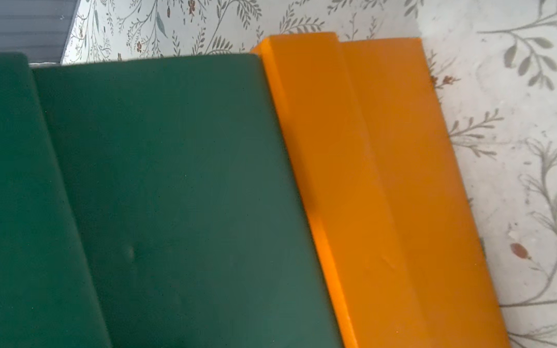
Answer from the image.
(1) What's the distance from my viewpoint to the green wall at [108, 212]?
[A] 48 millimetres
[B] 81 millimetres
Solution: [B]
(2) Camera distance of the spot at pixel [439, 99]?
[A] 421 millimetres
[B] 828 millimetres
[C] 214 millimetres
[D] 109 millimetres
Solution: [C]
(3) Which is the closer of the two, the spot at pixel [170, 95] or the spot at pixel [47, 195]?
[A] the spot at pixel [47, 195]
[B] the spot at pixel [170, 95]
Solution: [A]
